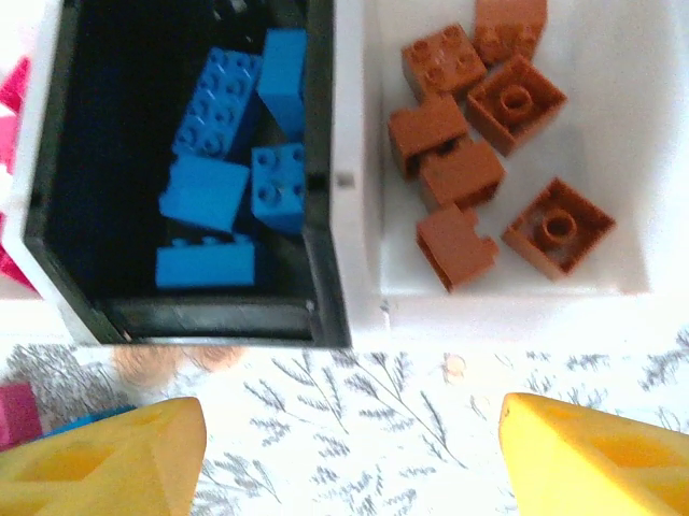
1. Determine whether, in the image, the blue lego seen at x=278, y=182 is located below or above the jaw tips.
Above.
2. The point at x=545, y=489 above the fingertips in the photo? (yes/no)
No.
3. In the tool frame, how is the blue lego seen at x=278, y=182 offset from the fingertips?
Left by 3.1cm, up by 2.4cm, forward by 11.2cm.
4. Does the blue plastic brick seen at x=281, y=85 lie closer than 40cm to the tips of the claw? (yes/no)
Yes.
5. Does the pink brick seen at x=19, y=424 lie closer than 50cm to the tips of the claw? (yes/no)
Yes.
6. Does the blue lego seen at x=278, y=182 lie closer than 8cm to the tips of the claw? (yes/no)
No.
